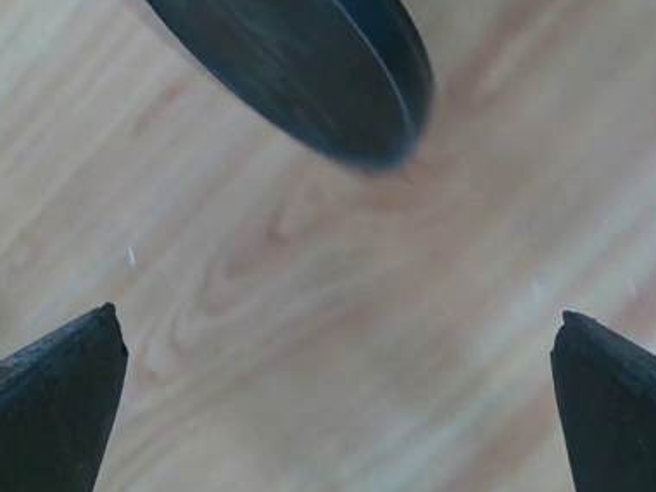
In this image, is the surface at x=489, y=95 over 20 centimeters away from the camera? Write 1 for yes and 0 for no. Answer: 1
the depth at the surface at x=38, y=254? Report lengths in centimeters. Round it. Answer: Roughly 30 centimeters
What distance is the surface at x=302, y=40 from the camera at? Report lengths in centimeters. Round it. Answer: Roughly 20 centimeters
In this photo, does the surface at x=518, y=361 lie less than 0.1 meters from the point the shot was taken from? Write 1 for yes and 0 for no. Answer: 0
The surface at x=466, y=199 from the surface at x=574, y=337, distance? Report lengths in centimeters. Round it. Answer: Roughly 12 centimeters
